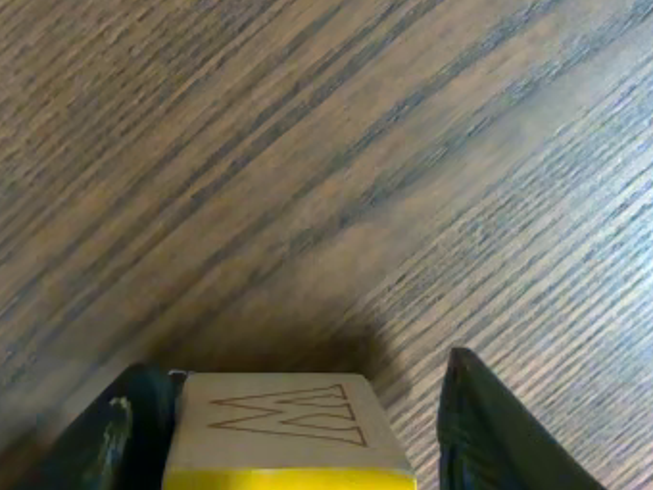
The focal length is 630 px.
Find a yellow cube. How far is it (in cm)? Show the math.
Position in the image: (285, 454)
Edges: (171, 446), (400, 446)
Apparent span = 400 - 171 = 229 px
Physical span ~ 2.9 cm
Depth = focal length * physical span / apparent span = 630 * 2.9 / 229 = 8.0 cm
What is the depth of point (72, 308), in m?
0.102
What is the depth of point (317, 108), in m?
0.102
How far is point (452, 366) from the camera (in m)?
0.092
